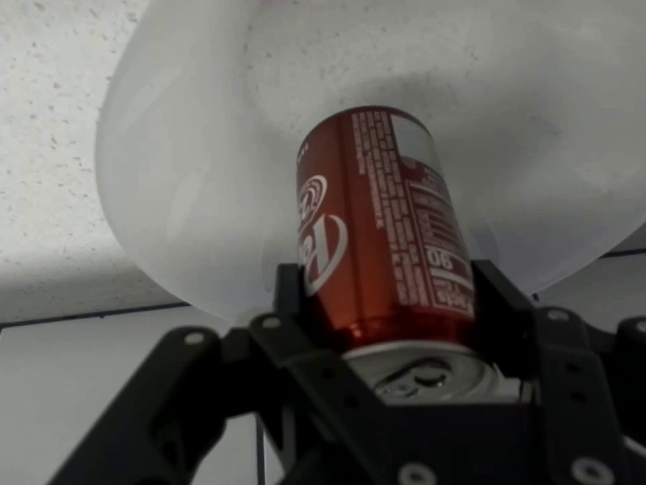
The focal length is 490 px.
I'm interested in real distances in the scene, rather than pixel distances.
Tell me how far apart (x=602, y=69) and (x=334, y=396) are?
18.8 cm

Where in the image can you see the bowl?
(175,174)

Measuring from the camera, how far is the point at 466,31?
219 mm

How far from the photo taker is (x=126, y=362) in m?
0.35

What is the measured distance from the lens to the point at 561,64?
0.22 m

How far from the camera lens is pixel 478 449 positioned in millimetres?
85

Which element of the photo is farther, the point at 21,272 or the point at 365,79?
the point at 21,272

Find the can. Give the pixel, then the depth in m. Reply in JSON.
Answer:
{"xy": [381, 222], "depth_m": 0.150}

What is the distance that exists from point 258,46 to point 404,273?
131 millimetres

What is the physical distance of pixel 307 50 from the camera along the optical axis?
8.55 inches

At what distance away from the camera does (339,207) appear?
0.519ft

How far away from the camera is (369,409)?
3.32 inches

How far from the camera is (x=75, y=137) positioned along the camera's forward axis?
0.24 metres

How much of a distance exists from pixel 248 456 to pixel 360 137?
0.23 m

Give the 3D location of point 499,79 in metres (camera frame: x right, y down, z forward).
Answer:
(0.083, -0.077, 0.237)

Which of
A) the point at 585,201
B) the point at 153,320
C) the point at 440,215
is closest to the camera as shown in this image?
the point at 440,215

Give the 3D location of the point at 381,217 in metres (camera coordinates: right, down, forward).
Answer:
(0.018, -0.008, 0.151)

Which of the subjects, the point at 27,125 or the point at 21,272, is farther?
the point at 21,272

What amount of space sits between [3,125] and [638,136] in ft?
0.92
